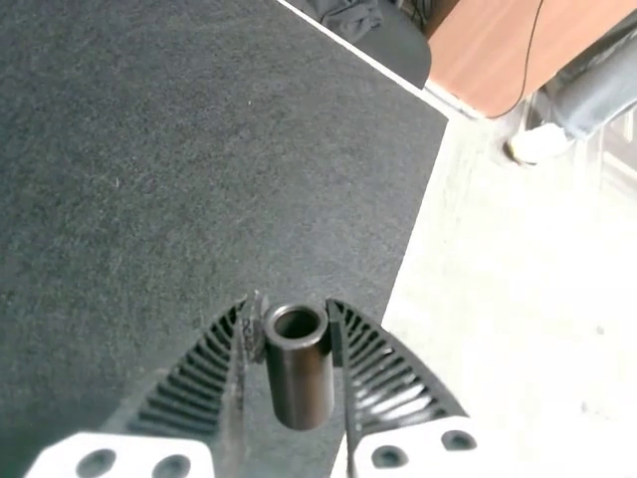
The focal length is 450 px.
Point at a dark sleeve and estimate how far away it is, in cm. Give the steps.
Position in the image: (299, 368)
Endpoints: (267, 370), (333, 364)
Apparent size = √((333 − 267)² + (370 − 364)²) = 66 px
True size ≈ 1.8 cm
Distance = focal length × true size / apparent size = 450 × 1.8 / 66 = 12.3 cm
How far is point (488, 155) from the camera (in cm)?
133.1
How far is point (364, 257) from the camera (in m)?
0.285
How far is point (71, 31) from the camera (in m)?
0.264
